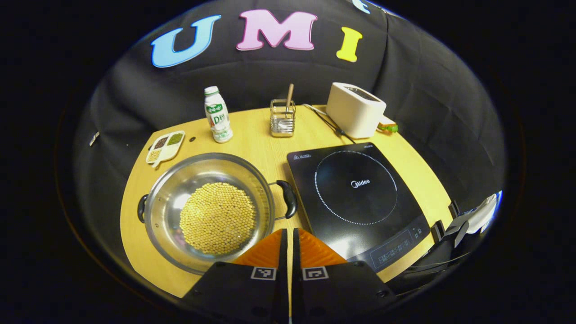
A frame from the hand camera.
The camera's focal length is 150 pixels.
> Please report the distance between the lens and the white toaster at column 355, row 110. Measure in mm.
380 millimetres.
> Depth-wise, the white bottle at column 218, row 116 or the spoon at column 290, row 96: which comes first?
The white bottle.
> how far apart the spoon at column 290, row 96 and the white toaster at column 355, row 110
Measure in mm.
219 millimetres.
